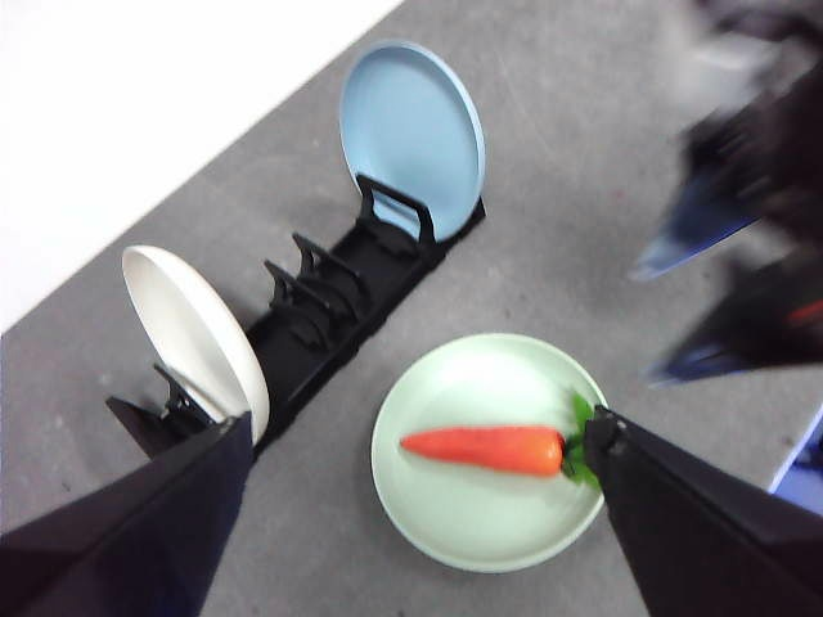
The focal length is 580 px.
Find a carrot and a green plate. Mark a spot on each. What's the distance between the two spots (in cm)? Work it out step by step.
Carrot: at (530, 450), depth ≈ 45.2 cm
Green plate: at (479, 519), depth ≈ 46.3 cm
Difference in the image plane ≈ 6.9 cm
Depth difference = 46.3 - 45.2 = 1.1 cm
Straight-line distance = √(difference in the image plane² + depth difference²) = √(6.9² + 1.1²) = 7.0 cm
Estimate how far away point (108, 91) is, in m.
0.702
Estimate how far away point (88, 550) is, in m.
0.077
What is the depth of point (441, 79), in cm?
53.1
